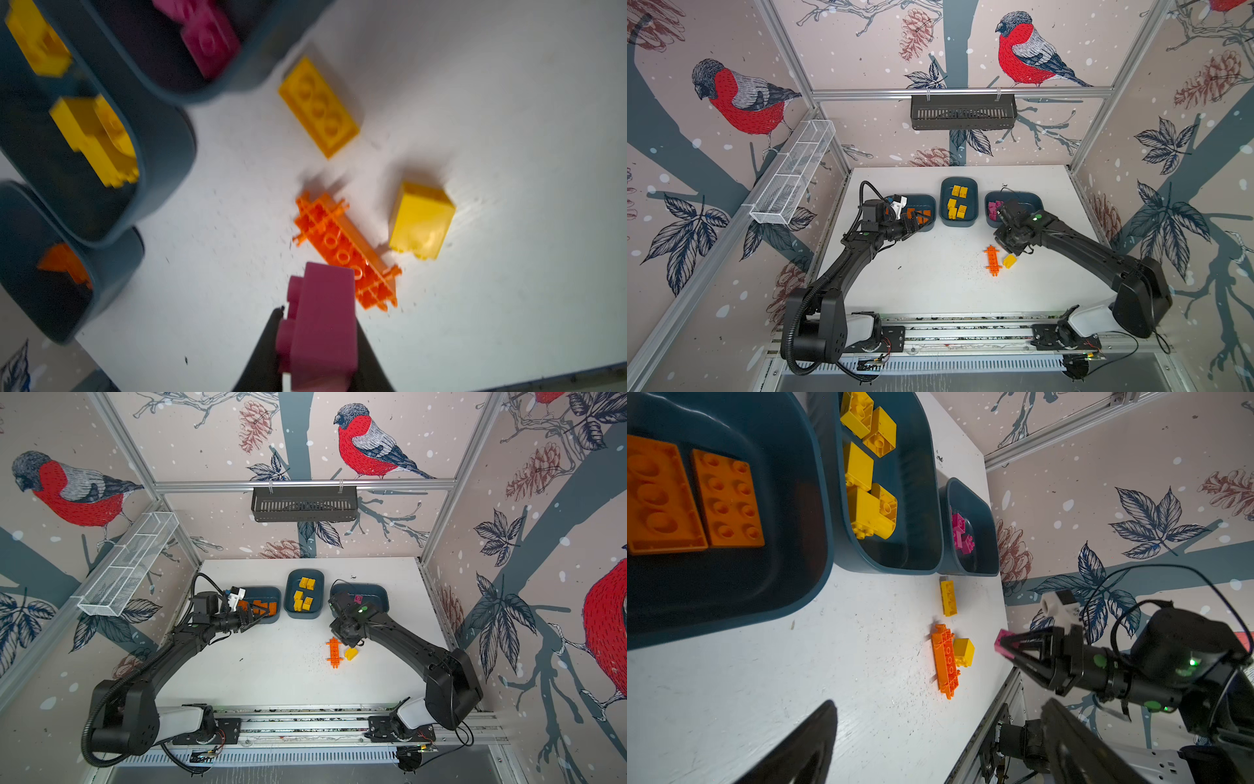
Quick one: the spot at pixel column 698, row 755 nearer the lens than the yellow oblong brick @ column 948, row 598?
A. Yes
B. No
A.
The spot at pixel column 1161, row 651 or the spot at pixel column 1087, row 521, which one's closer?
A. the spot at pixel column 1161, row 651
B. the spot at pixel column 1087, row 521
A.
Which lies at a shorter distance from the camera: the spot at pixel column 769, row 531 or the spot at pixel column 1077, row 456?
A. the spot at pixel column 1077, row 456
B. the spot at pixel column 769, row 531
B.
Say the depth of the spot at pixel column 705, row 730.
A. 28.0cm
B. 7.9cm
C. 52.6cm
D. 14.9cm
D.
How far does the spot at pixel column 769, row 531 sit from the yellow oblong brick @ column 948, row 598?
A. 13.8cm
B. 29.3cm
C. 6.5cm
B.
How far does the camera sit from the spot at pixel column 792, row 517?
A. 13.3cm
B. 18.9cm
B.
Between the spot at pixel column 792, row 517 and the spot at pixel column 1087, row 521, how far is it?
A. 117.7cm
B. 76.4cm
B.
